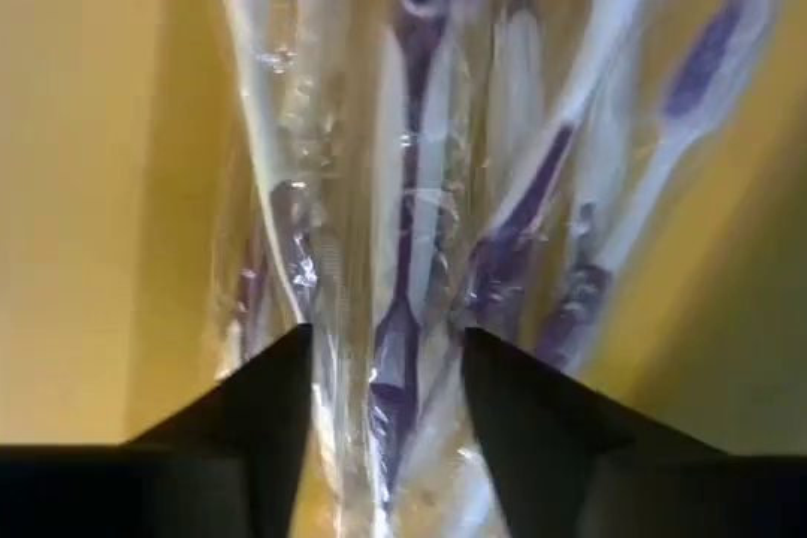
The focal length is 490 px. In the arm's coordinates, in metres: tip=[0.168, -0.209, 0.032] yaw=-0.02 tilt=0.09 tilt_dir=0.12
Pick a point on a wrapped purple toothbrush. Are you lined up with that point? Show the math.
Wrapped purple toothbrush: pixel (393, 323)
Where the gripper would land: (385, 334)
Gap right in the picture: about 0.002 m
Gap up in the picture: about 0.002 m
Picture right, in the arm's axes = (cos(yaw), sin(yaw)) = (cos(-0.02), sin(-0.02)) = (1.000, -0.020)
Picture up, in the arm's axes = (-sin(yaw), cos(yaw)) = (0.020, 1.000)
Move = gap right * picture right + gap up * picture up = 0.002 * (1.000, -0.020) + 0.002 * (0.020, 1.000) = (0.002, 0.002) m
Goal = tip + move = (0.168, -0.209) + (0.002, 0.002) = (0.170, -0.207) m
Distance to move = sqrt(0.002^2 + 0.002^2) = 0.003 m
Lined up (within 0.02 m)? 0.003 < 0.02, so yes
